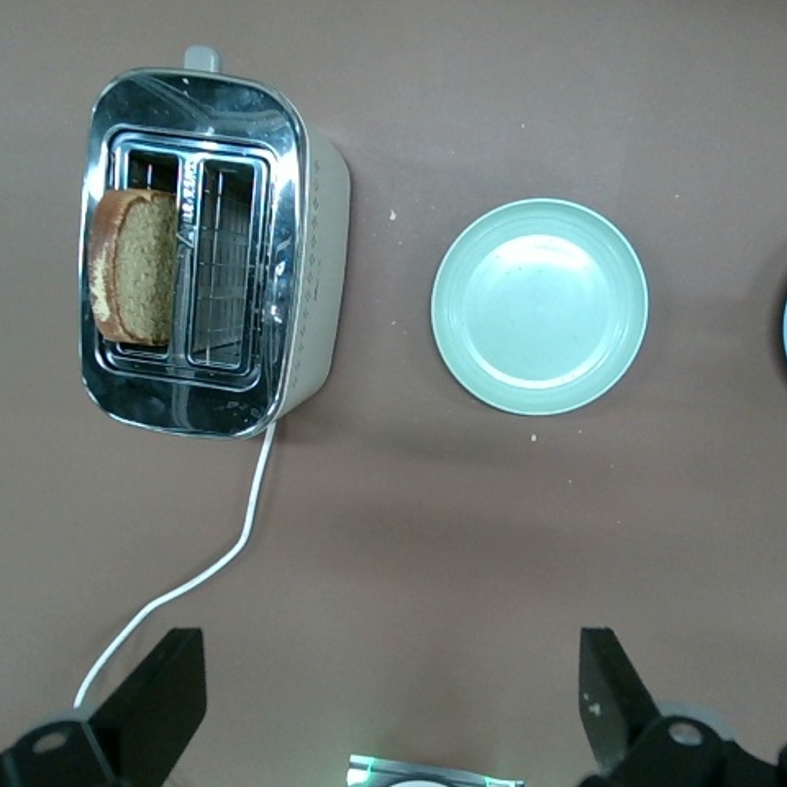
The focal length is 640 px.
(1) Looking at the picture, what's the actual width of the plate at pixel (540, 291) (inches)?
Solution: Approximately 8 inches.
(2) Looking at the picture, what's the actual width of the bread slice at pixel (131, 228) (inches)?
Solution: Approximately 2 inches.
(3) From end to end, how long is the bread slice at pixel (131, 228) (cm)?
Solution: Approximately 10 centimeters.
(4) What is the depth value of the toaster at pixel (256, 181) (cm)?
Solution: Approximately 42 centimeters.
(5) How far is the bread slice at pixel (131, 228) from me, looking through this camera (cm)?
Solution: Approximately 41 centimeters.
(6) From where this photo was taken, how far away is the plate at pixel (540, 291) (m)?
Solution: Approximately 0.60 meters.
